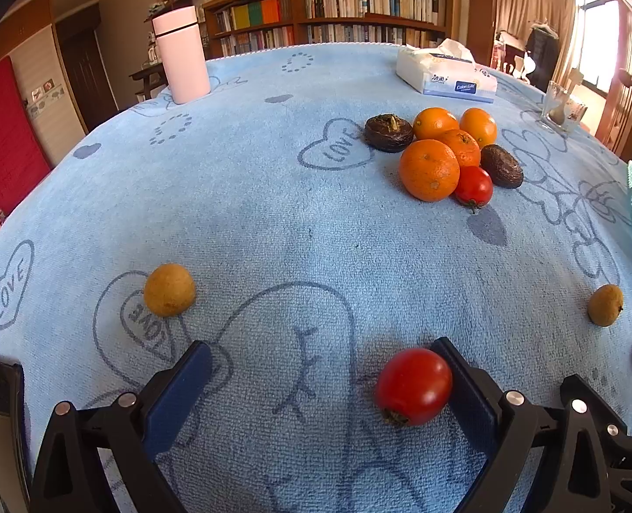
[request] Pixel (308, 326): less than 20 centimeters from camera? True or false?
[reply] true
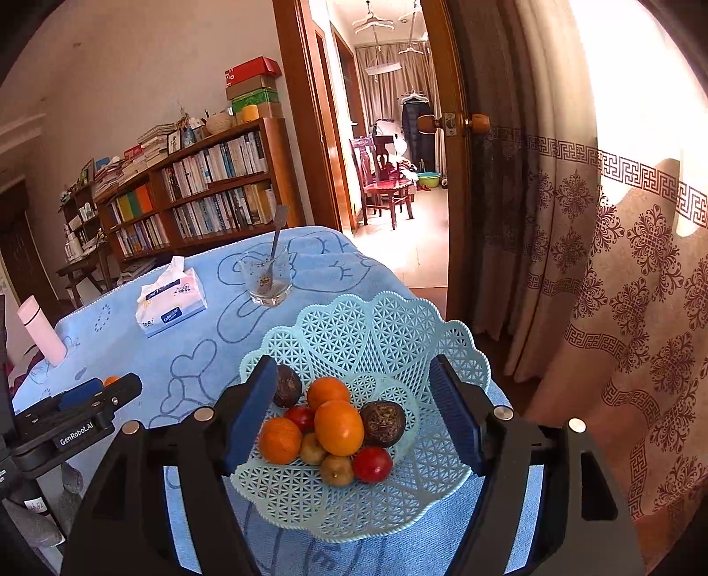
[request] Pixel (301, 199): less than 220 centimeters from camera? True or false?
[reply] true
